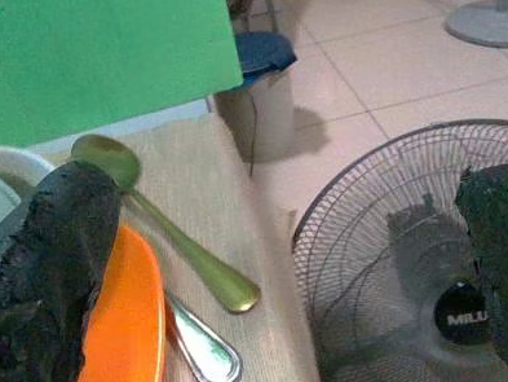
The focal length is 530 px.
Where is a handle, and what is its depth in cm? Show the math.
Position in the image: (215, 363)
Endpoints: (182, 354), (209, 327)
Size in pixels = sqrt((209 - 182)^2 + (354 - 327)^2) = 38 px
True size: about 1.7 cm
Depth = focal length * true size / size in pixels = 530 * 1.7 / 38 = 23.7 cm
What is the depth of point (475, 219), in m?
0.09
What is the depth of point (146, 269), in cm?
26.7
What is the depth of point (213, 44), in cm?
39.5
